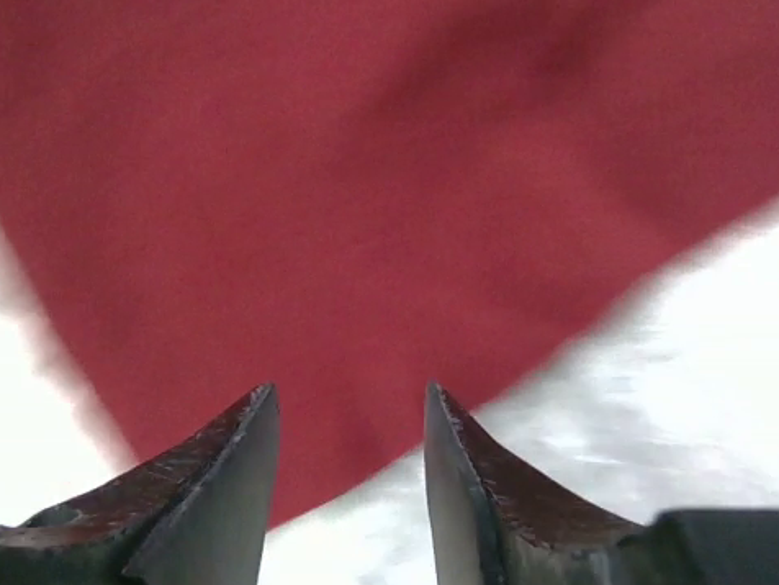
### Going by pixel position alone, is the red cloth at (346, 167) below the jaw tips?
no

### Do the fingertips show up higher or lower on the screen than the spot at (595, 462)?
higher

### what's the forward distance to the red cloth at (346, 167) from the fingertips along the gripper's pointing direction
approx. 97 millimeters

